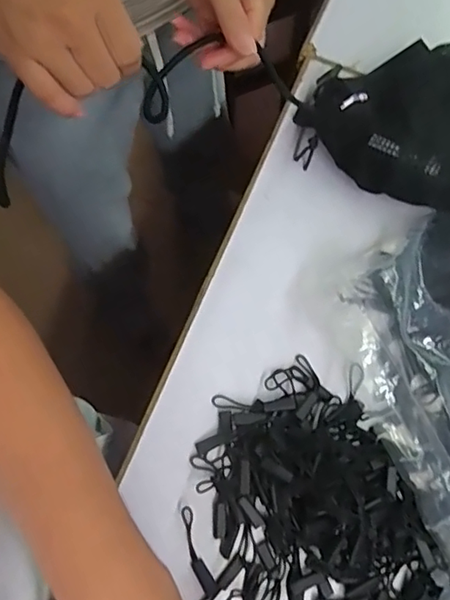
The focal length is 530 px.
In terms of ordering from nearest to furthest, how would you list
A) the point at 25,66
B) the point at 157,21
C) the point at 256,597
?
the point at 25,66 < the point at 256,597 < the point at 157,21

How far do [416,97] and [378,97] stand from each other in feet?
0.100

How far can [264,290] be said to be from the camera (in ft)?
1.461

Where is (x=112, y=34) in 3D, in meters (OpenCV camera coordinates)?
(-0.066, -0.157, 0.321)

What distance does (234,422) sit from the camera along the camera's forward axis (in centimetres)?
38.7

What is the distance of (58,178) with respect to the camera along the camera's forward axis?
27.68 inches

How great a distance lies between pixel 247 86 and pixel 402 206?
919 millimetres

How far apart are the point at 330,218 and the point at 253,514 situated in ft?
0.822

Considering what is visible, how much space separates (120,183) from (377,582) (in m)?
0.549

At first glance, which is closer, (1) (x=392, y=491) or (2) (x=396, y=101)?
(1) (x=392, y=491)

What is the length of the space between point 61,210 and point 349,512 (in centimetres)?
59.3

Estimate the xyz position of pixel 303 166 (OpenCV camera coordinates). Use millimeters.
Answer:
(71, -119, 472)

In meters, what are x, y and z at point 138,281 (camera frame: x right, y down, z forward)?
(-0.198, -0.043, 1.251)

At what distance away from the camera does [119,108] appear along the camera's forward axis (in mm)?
592

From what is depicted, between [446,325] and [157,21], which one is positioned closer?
[446,325]

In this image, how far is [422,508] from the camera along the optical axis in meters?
0.366

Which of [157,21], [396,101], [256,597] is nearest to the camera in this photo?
[256,597]

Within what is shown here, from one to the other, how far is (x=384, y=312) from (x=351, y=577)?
0.197m

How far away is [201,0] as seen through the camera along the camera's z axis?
0.432m

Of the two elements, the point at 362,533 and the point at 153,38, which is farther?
the point at 153,38

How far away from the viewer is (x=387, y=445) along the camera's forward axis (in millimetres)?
386

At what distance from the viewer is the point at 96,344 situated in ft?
4.254

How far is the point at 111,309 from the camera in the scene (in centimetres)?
127.2
